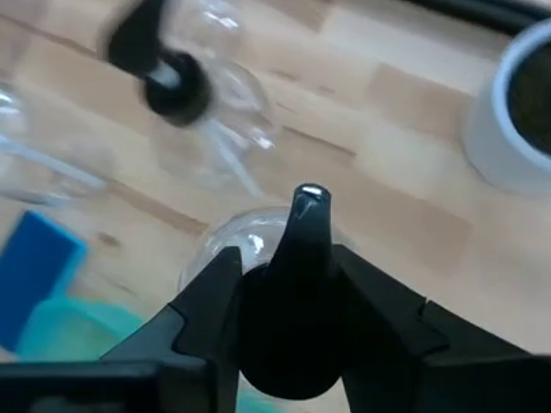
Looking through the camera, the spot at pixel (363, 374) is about 8 cm away.
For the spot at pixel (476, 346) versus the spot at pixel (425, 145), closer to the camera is the spot at pixel (476, 346).
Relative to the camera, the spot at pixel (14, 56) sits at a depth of 40 cm.
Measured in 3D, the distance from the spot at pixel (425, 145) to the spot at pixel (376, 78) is 6 cm.
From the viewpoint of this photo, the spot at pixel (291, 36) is 36 cm away.
